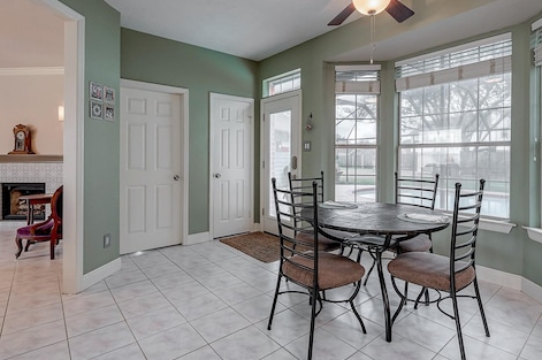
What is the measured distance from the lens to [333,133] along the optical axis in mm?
3886

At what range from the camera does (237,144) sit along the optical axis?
4754mm

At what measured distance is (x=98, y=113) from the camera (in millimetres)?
3065

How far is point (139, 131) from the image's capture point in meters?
3.96

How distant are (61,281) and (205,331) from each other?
1861 mm

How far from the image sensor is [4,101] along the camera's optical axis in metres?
5.69

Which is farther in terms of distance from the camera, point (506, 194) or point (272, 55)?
point (272, 55)

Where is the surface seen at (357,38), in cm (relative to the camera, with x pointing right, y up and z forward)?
(96, 158, 330)

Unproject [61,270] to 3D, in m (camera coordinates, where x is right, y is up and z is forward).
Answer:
(-2.20, -0.94, 3.60)

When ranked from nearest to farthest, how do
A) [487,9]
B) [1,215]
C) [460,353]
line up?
[460,353] → [487,9] → [1,215]

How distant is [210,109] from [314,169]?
67.0 inches

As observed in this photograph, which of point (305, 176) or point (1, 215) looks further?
point (1, 215)

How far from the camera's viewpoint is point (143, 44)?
3.83 metres

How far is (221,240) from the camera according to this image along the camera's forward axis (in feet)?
14.8

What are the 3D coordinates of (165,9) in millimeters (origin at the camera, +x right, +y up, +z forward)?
(-1086, 1775, 3221)

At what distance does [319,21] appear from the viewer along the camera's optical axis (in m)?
3.34

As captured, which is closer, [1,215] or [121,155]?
[121,155]

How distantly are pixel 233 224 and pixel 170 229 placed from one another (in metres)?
0.89

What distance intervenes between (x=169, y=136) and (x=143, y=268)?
1.66 meters

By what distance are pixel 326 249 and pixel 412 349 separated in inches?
38.1

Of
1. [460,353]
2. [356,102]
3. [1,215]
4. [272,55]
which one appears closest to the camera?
[460,353]

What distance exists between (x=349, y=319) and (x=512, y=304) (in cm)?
137

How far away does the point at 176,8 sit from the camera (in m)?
3.18
